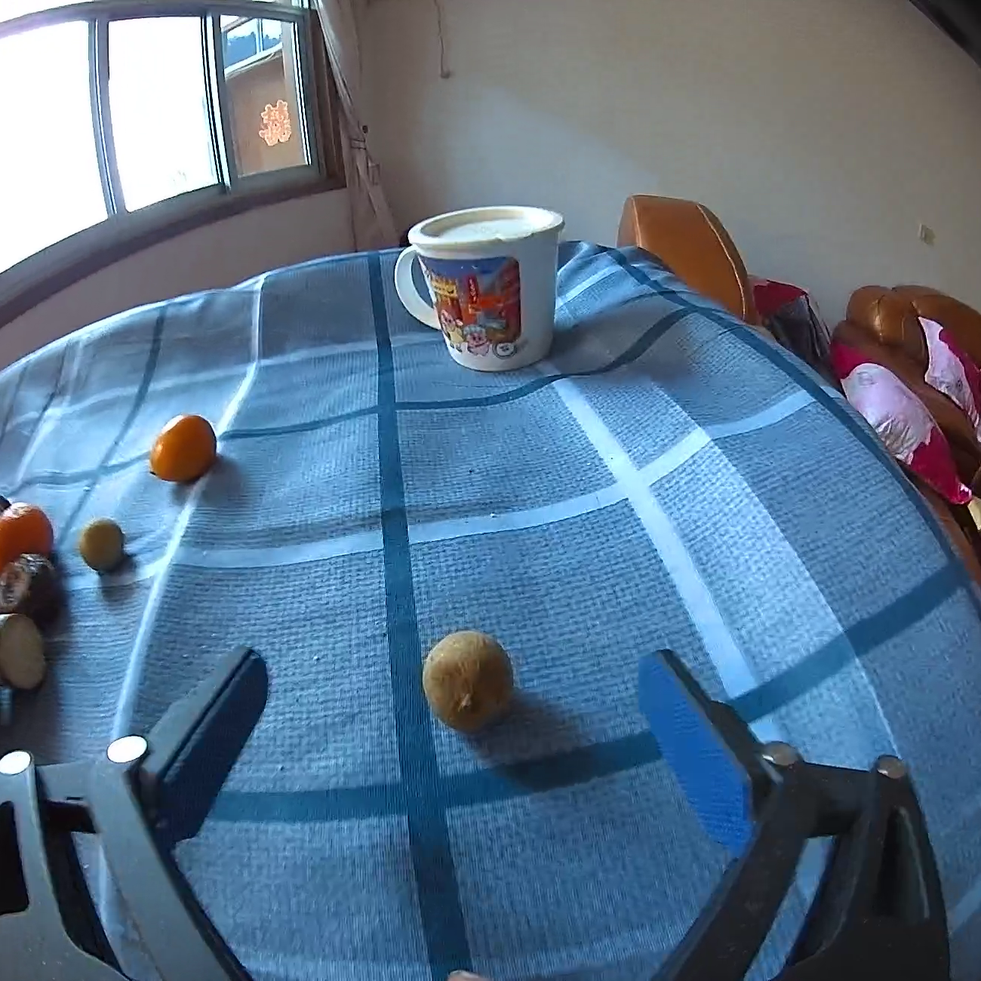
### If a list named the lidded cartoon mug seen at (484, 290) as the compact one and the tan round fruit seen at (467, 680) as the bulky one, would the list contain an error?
yes

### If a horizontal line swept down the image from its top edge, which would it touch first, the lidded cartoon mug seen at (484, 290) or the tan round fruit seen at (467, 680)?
the lidded cartoon mug

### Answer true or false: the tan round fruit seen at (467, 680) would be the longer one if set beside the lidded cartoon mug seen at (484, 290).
false

